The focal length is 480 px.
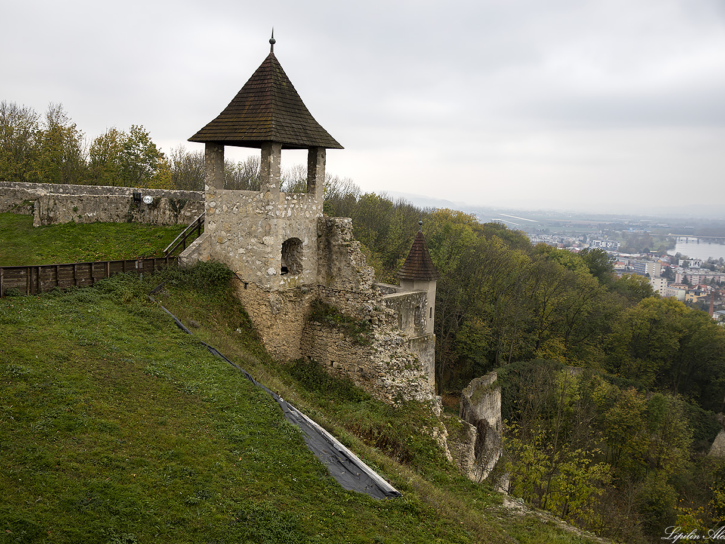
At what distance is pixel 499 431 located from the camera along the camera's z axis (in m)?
23.6

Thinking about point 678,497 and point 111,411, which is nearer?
point 111,411

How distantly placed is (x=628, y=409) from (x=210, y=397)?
28.4 metres

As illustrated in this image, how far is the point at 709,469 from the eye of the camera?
26.2m

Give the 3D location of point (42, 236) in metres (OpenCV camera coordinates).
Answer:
(-10.54, -1.18, 15.61)

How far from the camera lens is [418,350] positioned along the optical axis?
22367mm

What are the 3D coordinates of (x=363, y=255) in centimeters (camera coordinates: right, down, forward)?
(1, -50, 1441)

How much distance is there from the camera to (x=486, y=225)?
74904mm

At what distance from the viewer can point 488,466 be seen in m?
16.3

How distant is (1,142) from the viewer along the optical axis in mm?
27867

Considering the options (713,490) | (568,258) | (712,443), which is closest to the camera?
(713,490)

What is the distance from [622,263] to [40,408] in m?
86.1

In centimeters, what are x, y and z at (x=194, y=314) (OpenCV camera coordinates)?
(-439, 112, 1252)

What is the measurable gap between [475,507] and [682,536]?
1490 centimetres

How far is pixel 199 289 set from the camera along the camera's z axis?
13278 mm

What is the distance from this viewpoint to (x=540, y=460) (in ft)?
63.4

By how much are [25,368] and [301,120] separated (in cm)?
960

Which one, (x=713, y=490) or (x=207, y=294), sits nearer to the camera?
(x=207, y=294)

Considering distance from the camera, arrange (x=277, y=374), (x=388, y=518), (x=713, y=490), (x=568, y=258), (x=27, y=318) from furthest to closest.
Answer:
(x=568, y=258) > (x=713, y=490) > (x=277, y=374) > (x=27, y=318) > (x=388, y=518)

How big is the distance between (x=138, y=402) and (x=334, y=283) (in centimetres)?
777

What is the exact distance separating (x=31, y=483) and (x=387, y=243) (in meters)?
36.2

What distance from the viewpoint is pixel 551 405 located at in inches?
1101

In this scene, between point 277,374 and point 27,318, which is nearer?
point 27,318
